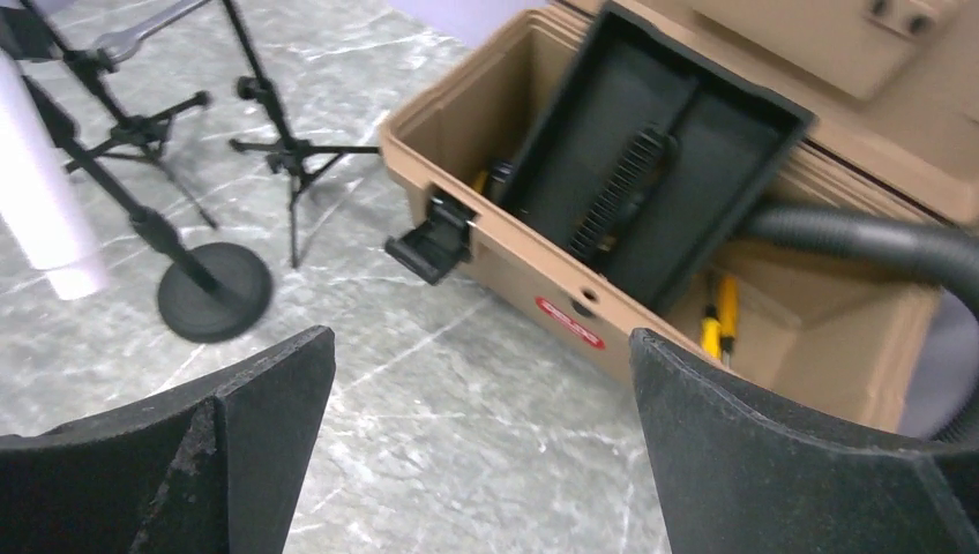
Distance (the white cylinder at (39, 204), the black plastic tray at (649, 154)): 16.4 inches
